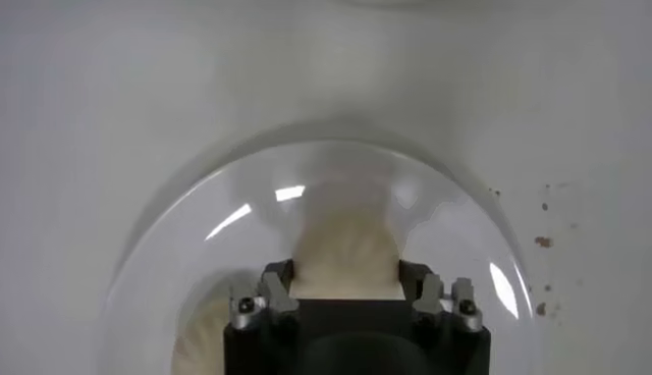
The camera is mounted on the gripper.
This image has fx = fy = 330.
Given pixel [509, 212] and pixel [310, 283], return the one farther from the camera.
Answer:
Pixel [509, 212].
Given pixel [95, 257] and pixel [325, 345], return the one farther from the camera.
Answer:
Pixel [95, 257].
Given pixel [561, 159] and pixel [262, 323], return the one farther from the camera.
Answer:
Pixel [561, 159].
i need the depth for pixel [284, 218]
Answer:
24.8 centimetres.
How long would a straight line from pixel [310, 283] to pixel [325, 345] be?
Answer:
9.9 centimetres.
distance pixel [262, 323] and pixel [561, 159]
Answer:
27.6 centimetres.
